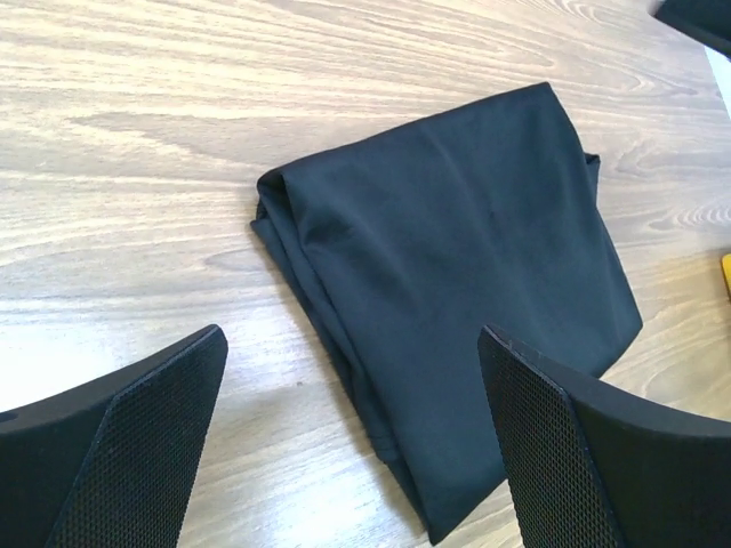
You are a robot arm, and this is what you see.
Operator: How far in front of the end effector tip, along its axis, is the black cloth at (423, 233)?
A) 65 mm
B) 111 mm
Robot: B)
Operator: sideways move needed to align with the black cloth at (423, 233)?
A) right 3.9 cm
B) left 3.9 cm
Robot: A)
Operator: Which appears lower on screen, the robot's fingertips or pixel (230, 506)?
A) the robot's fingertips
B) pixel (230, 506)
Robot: B)
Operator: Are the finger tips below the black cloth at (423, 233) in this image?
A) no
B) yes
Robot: B)
